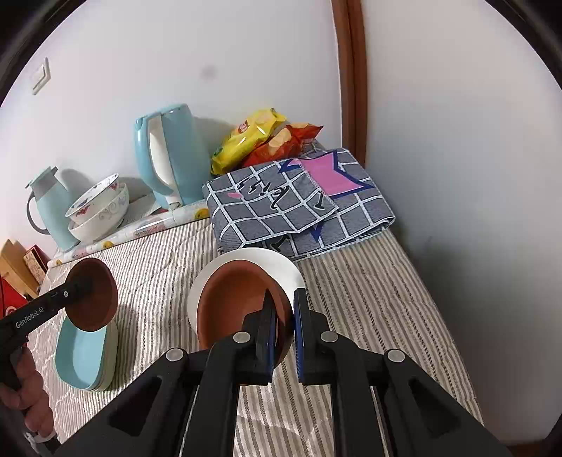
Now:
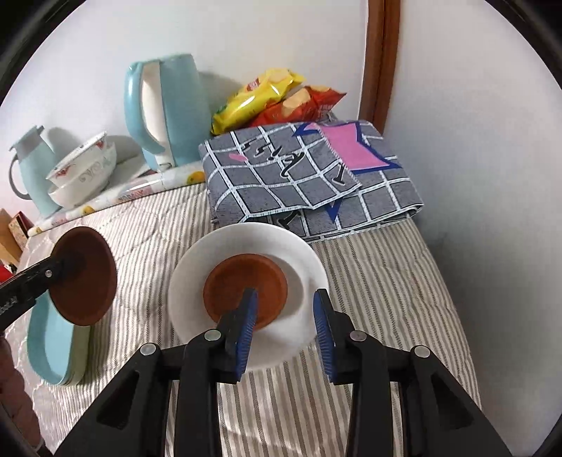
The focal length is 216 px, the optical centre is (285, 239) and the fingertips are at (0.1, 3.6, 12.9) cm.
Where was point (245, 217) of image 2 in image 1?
[242, 244]
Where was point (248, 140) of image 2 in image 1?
[242, 179]
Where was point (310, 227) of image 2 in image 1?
[298, 248]
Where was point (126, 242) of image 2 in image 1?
[146, 270]
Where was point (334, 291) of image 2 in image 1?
[320, 299]
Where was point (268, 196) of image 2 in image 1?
[260, 226]
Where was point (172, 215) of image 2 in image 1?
[185, 246]
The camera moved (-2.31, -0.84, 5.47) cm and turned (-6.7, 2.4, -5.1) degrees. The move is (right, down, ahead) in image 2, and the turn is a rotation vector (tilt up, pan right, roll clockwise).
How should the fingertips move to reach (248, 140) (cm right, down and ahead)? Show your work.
In image 1: (242, 179)
Lens distortion: too large to triangulate
Depth by eye ~ 27.0 cm
Right of the camera ~ -5.0 cm
Down from the camera ~ -13.6 cm
From the fingertips = (right, down, depth) - fingertips = (-5.0, -13.6, 27.0) - (0.1, 3.6, 12.9) = (-5.1, -17.2, 14.1) cm
Would the fingertips close on that exact spot? no
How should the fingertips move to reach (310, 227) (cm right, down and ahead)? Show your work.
In image 1: (298, 248)
Lens distortion: small
With the camera's turn undone = (298, 248) rotated by (6.7, -2.4, 5.1) degrees = (289, 223)
Parallax in x = 289 - 310 = -21 px
Pixels from centre = 289 - 285 = 4 px
Depth = (focal length * move right - pixels from centre * move ahead) / parallax = (216 * (-2.31) - 4 * 5.47) / (-21) = (-498.96 - 21.88) / (-21) = -520.84 / (-21) = 24.8 cm
Right of the camera = (x - centre x) * depth / focal length = (310 - 285) * 24.8 / 216 = 2.9 cm
Down from the camera = (y - centre y) * depth / focal length = (227 - 239) * 24.8 / 216 = -1.4 cm
From the fingertips = (right, down, depth) - fingertips = (2.9, -1.4, 24.8) - (0.1, 3.6, 12.9) = (2.8, -5.0, 11.9) cm
Would the fingertips close on that exact spot? no
